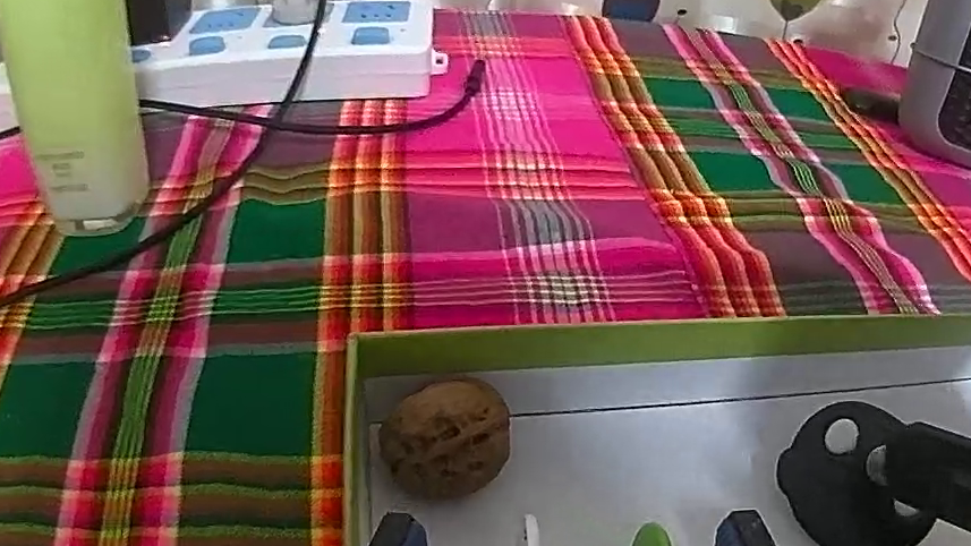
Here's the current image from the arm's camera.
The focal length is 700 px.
Question: Suppose the pale green plastic bottle located at (62, 18) moved straight down the image without any sideways drift. Would it end up in the right half of the frame?
Answer: No

Question: To put the pale green plastic bottle located at (62, 18) dead centre, is aiming the camera a bit more to the left the correct fix?
Answer: Yes

